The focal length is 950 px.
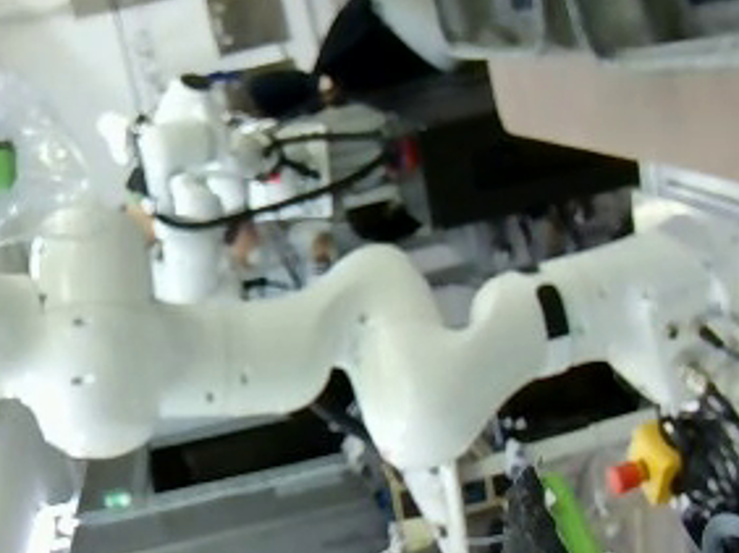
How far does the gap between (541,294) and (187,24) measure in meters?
5.88

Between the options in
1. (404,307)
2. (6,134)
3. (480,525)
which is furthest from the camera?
(480,525)

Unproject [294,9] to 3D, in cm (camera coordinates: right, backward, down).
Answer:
(-48.4, -649.7, -185.0)

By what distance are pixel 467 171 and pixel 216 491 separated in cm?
420.0

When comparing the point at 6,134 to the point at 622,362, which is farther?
the point at 622,362

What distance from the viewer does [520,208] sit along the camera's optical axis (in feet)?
7.14

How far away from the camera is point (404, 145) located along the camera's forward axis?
2.10m

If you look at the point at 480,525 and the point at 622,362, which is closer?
the point at 622,362

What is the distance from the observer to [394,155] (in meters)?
2.16

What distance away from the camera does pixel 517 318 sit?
93.7 centimetres

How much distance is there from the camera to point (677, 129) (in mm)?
717

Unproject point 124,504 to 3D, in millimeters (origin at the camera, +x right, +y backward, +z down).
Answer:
(-1514, -5822, 1451)

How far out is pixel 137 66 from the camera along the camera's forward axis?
6.41m

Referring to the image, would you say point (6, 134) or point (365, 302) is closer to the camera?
point (6, 134)

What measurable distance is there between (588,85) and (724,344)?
0.30m

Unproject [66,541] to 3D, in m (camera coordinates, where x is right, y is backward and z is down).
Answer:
(-1.728, -5.285, 1.564)

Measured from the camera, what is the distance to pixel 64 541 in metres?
5.22

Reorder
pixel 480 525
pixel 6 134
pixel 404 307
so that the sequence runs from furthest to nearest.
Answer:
pixel 480 525 > pixel 404 307 > pixel 6 134

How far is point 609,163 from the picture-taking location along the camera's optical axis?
89.66 inches

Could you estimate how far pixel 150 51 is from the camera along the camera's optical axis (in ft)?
20.99

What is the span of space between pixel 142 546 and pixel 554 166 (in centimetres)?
394.9

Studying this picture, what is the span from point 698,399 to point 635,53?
53.0cm
